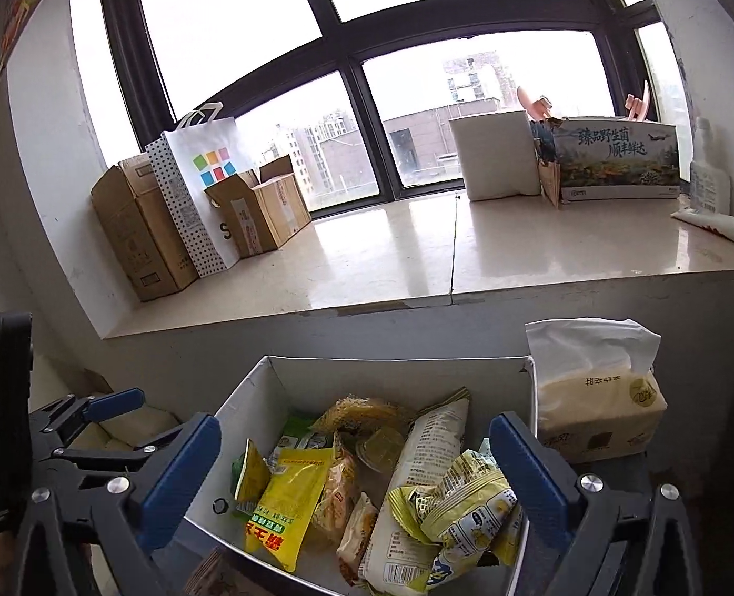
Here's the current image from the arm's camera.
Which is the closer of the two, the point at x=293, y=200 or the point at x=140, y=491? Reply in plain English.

Between the point at x=293, y=200 and the point at x=140, y=491, the one more in the foreground is the point at x=140, y=491.

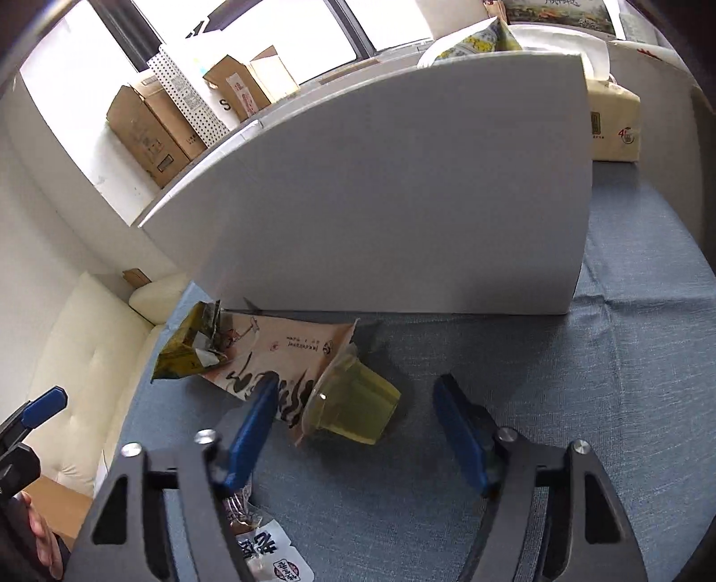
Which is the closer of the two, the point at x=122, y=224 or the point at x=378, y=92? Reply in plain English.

Between the point at x=122, y=224 and the point at x=378, y=92, the one more in the foreground is the point at x=378, y=92.

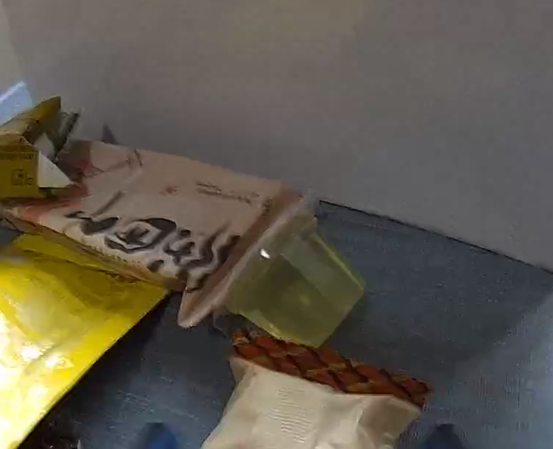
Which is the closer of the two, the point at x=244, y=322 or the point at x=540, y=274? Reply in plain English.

Between the point at x=244, y=322 and the point at x=540, y=274, the one more in the foreground is the point at x=244, y=322.

